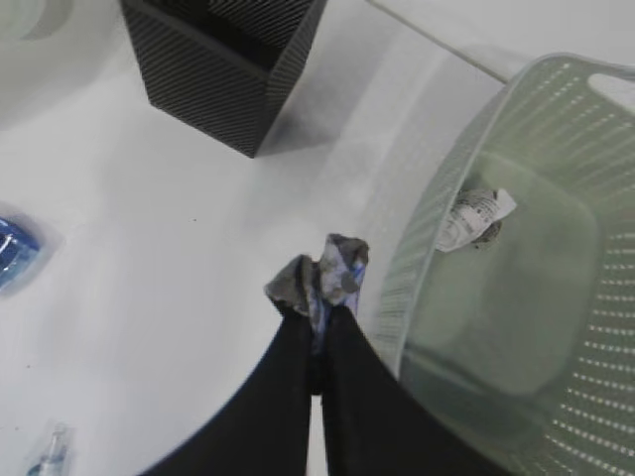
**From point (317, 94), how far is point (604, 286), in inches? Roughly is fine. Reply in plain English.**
The distance of point (317, 94) from point (604, 286) is about 9 inches.

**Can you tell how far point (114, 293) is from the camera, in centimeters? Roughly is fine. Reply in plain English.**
Point (114, 293) lies at roughly 27 centimeters from the camera.

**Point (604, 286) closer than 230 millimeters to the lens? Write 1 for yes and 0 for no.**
0

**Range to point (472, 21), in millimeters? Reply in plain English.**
The camera is separated from point (472, 21) by 345 millimeters.

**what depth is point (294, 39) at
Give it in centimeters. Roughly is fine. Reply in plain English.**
Point (294, 39) is at a depth of 22 centimeters.

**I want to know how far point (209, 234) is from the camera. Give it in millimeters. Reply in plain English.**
In this image, the depth of point (209, 234) is roughly 283 millimeters.

